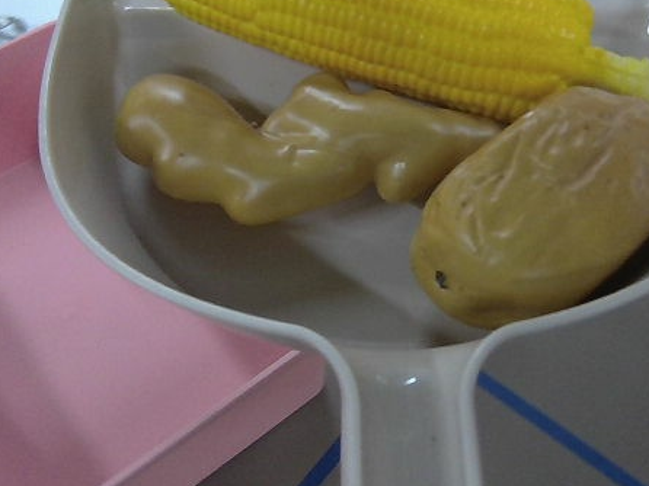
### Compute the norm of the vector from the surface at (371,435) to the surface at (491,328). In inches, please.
~2.0 inches

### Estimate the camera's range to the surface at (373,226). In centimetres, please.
~19.8 centimetres

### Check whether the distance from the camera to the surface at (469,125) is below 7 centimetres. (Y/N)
N

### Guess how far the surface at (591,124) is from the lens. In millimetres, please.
~164 millimetres

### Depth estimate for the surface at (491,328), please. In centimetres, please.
~16.8 centimetres

